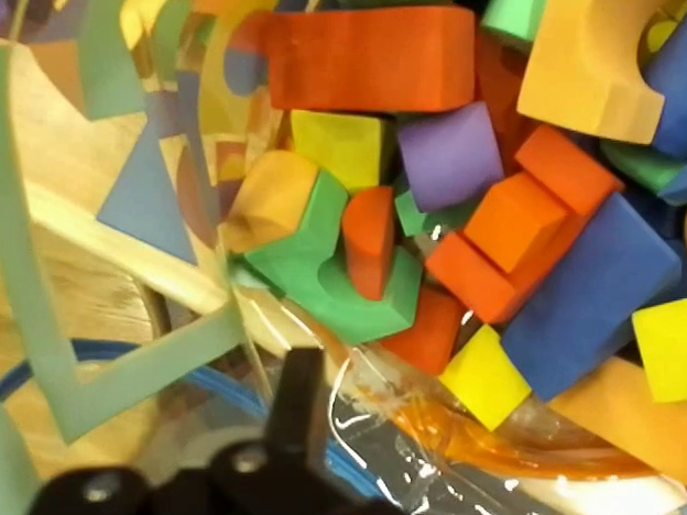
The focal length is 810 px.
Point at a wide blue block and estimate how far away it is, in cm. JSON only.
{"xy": [568, 329], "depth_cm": 34.1}
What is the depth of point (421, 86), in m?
0.30
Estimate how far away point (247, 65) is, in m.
0.33
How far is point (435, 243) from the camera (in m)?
0.37
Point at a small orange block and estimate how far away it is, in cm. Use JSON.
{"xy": [368, 217], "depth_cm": 34.0}
